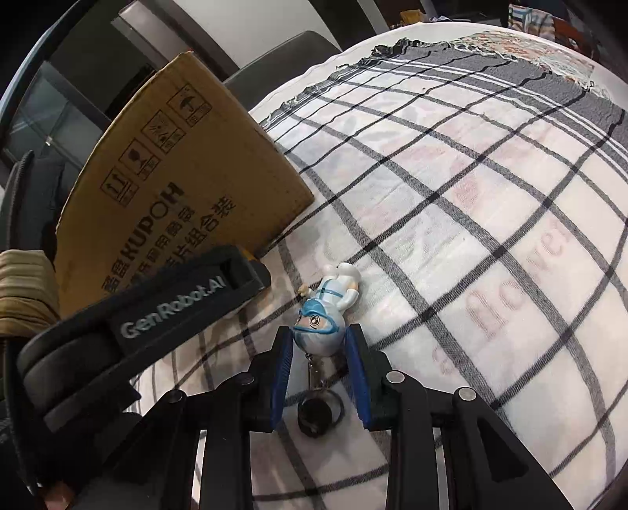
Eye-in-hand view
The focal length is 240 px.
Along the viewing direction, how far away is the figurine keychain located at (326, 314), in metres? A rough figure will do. The figurine keychain located at (326, 314) sits about 0.11 metres away.
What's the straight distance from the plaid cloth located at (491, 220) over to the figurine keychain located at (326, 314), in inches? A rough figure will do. About 4 inches apart.
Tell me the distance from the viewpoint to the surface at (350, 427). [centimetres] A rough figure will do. The surface at (350, 427) sits about 10 centimetres away.
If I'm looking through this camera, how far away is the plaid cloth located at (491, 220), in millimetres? About 112 millimetres.
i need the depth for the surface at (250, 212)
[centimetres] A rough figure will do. I'd estimate 17 centimetres.
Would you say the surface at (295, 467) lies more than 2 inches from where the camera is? yes
